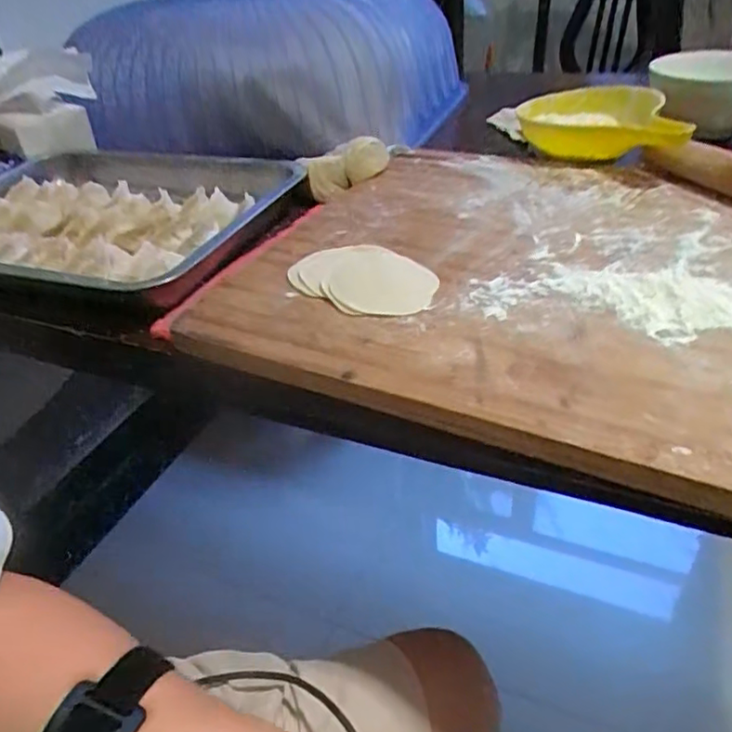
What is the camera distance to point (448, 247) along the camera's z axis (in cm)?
47.9

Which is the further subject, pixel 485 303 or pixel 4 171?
pixel 4 171

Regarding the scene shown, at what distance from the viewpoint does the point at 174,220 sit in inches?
22.01

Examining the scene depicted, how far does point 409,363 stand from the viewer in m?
0.352

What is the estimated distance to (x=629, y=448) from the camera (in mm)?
287

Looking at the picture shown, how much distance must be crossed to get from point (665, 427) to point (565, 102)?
1.666 ft

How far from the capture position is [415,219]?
52.9 centimetres

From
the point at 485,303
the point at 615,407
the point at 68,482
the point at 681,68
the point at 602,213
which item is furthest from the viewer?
the point at 68,482

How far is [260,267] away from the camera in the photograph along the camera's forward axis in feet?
1.570

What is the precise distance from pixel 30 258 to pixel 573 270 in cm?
45.2

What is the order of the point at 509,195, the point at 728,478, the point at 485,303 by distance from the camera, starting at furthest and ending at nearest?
the point at 509,195, the point at 485,303, the point at 728,478

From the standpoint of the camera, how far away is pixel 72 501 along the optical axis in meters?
1.337

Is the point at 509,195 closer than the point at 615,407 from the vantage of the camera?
No

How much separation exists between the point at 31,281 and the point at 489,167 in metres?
0.430

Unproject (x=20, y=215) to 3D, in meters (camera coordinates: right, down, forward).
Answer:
(-0.343, -0.149, 0.595)

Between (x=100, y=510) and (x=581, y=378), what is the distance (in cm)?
130.0

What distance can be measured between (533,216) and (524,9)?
1.441 metres

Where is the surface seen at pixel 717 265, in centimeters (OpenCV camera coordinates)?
(24.4, -7.0, 41.6)

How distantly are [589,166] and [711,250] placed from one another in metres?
0.183

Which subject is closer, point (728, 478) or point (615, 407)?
point (728, 478)

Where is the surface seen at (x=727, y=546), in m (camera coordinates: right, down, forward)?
(0.660, 0.329, 1.092)

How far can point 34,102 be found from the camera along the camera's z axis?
79.8cm

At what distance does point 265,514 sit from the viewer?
1.644m
